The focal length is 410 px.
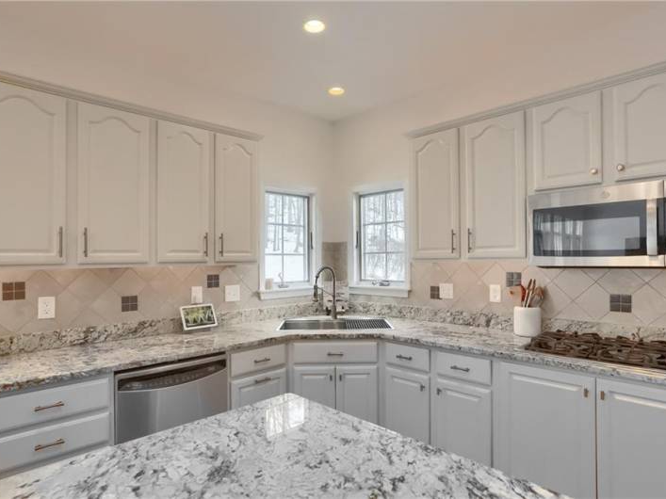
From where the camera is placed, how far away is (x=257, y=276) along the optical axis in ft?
10.7

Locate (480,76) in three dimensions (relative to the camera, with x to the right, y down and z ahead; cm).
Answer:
(103, -120, 282)

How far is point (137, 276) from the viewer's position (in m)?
2.62

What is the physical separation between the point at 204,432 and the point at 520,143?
2.28 metres

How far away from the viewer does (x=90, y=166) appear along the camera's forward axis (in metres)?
2.14

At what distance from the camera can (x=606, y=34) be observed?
89.1 inches

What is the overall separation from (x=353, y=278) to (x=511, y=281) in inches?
55.1

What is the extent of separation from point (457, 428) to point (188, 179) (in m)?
2.20

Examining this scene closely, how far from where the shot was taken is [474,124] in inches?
103

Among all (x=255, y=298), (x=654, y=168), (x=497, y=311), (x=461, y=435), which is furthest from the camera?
(x=255, y=298)

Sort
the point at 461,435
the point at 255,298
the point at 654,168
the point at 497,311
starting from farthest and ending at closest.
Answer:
the point at 255,298 → the point at 497,311 → the point at 461,435 → the point at 654,168

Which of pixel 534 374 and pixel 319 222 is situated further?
pixel 319 222

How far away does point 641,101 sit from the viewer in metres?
1.98

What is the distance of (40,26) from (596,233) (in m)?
3.11

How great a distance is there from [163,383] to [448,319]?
1.96 metres

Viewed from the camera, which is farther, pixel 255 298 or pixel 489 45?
pixel 255 298

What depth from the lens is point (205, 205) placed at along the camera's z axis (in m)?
2.61

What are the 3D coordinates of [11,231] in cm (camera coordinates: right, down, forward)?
(-150, -9, 189)

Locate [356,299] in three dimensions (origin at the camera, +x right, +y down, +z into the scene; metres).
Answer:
(0.21, 0.45, 3.64)

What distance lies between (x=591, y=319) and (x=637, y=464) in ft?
2.80

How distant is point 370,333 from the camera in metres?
2.69

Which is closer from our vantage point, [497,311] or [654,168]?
[654,168]

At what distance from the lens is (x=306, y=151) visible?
364cm
